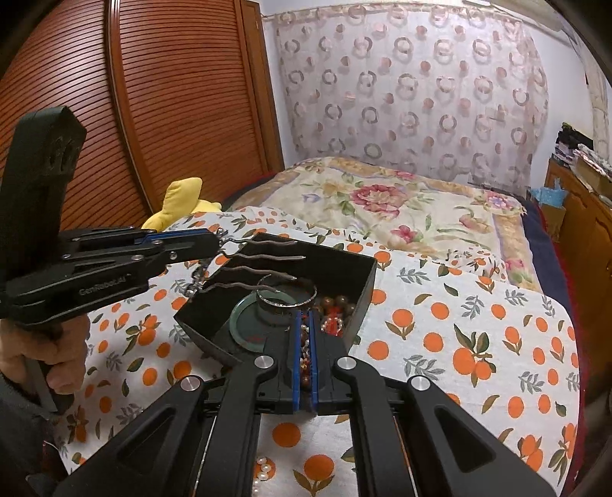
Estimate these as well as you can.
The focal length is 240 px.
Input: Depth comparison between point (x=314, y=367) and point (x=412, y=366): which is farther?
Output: point (x=412, y=366)
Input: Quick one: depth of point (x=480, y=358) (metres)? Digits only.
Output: 0.157
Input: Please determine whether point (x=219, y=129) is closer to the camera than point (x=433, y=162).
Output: yes
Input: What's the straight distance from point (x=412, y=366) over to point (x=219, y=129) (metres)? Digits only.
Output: 1.141
